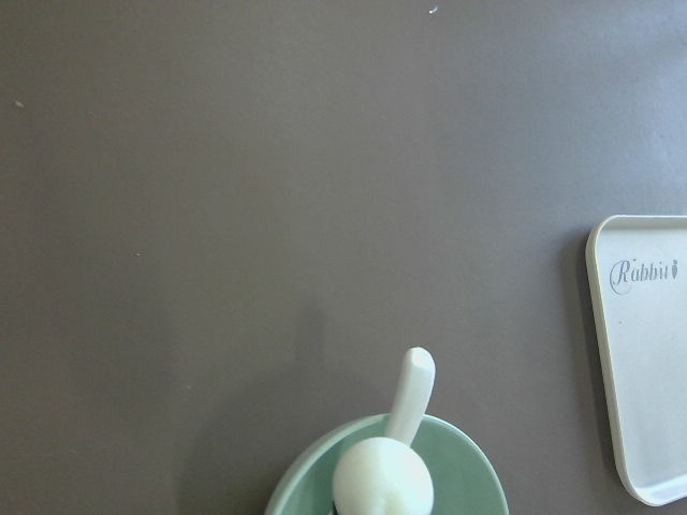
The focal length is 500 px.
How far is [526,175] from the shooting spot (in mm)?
378

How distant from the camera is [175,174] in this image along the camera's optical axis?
0.898ft

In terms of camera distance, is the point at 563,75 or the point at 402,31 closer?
the point at 402,31

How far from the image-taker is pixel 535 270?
14.44 inches

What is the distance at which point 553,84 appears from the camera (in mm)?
407

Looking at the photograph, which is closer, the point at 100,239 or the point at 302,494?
the point at 302,494

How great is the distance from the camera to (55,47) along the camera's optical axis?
25.9cm

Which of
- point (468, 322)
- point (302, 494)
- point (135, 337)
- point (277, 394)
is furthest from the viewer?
point (468, 322)

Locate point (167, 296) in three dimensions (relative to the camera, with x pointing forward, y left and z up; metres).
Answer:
(0.263, 0.093, -0.019)

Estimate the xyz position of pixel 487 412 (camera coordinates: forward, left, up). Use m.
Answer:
(0.331, -0.095, -0.101)

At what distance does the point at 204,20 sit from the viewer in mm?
295

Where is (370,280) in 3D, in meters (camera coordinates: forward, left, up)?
(0.311, -0.017, -0.013)

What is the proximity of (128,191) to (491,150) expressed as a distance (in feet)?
0.818

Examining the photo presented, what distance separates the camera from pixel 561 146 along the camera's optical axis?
398mm

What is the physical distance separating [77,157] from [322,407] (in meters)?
0.187

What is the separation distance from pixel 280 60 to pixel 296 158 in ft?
0.207

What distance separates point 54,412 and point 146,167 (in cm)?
13.0

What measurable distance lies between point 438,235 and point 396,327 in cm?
7.1

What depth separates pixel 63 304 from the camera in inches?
9.56

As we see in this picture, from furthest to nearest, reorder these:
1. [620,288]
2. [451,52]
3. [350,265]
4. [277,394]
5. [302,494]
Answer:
[620,288] > [451,52] > [350,265] > [277,394] > [302,494]

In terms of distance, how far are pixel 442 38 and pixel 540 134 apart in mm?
107

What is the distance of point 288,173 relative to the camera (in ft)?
0.985

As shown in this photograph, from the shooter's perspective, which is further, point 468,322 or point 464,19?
point 464,19
